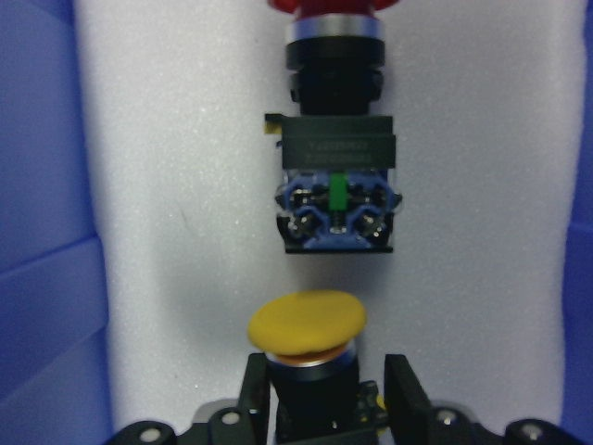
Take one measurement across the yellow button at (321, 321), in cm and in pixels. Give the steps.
Real size: about 3.9 cm
Edges: (247, 328), (366, 318)
Apparent size = sqrt((366 - 247)^2 + (328 - 318)^2) = 119 px
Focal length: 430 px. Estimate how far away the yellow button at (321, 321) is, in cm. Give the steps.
Distance = focal length * real size / apparent size = 430 * 3.9 / 119 = 14.1 cm
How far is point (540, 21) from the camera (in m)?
0.145
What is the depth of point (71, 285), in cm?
13.6
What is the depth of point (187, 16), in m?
0.146
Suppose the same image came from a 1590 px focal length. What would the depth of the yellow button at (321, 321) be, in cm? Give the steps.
Distance = focal length * real size / apparent size = 1590 * 3.9 / 119 = 52.1 cm
